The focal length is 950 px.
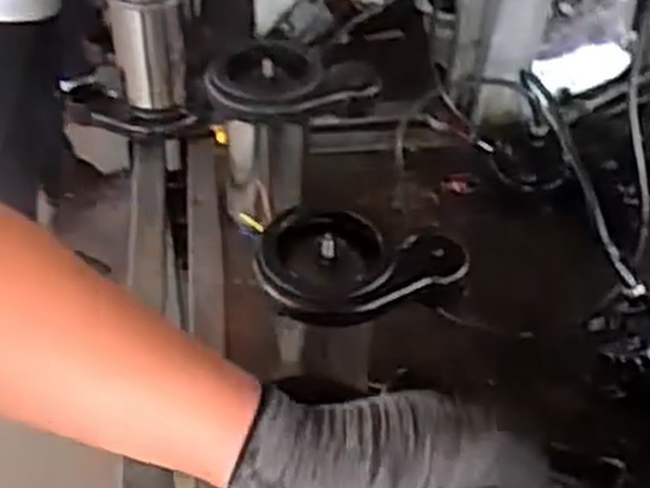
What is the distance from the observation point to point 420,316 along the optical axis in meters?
0.958

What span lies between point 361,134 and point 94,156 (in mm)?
1085

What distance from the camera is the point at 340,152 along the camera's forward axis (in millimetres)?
1158

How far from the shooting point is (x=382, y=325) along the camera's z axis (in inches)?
38.04

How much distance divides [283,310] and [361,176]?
42.2 centimetres

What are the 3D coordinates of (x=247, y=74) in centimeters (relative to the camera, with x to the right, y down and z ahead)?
(-7.9, -17.1, 96.7)

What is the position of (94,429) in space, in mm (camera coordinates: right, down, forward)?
(-111, 89, 447)

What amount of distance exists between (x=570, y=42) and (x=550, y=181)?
8.23 inches

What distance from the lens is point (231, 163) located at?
112.1cm

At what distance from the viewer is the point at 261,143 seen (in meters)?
1.134

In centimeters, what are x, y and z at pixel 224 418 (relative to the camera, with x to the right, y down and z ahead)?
(-4.7, 8.2, 44.0)

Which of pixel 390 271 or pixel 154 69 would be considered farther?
pixel 154 69

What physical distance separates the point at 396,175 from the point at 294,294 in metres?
0.419

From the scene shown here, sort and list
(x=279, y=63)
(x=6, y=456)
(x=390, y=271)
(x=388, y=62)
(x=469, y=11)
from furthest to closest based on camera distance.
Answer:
(x=6, y=456), (x=388, y=62), (x=469, y=11), (x=279, y=63), (x=390, y=271)

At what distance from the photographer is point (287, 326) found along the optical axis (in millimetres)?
939

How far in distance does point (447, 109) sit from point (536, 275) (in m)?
0.245

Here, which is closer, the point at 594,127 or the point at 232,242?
the point at 232,242

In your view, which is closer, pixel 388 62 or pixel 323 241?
pixel 323 241

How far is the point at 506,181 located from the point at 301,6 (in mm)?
385

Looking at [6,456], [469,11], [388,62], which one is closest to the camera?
[469,11]

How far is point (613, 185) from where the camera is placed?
1.023 meters

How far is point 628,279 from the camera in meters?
0.867

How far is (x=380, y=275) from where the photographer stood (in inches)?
29.64
